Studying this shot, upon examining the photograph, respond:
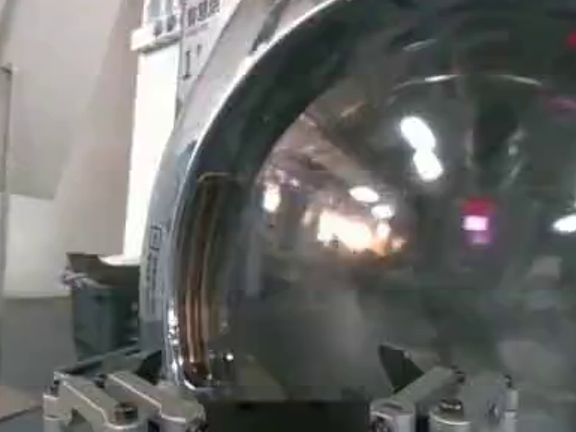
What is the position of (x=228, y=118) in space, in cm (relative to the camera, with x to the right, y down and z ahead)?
(-5.3, -8.4, 43.3)

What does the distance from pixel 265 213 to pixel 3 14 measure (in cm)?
125.9

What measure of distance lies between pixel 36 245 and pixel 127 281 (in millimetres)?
1987

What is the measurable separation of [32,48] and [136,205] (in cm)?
80.0

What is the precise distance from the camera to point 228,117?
43.2cm

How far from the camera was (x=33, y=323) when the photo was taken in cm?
253.6

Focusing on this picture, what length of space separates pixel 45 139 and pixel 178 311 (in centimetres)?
130.3

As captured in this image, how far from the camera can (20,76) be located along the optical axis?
1.397 m

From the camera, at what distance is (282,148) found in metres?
0.458

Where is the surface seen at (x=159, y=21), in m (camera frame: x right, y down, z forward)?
(-0.513, -0.769, 1.964)

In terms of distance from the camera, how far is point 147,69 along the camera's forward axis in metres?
2.020

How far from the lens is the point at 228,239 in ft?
1.519

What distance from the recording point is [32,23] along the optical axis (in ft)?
4.534

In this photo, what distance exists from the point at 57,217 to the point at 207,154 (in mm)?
3202

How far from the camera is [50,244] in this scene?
324.0 centimetres

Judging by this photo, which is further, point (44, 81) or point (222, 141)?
point (44, 81)

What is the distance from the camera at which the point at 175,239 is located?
17.26 inches

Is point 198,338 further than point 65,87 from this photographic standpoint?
No

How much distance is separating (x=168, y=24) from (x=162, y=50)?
0.325 ft

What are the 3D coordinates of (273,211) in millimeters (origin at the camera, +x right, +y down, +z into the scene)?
(-15, -4, 468)

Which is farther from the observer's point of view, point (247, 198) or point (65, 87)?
point (65, 87)
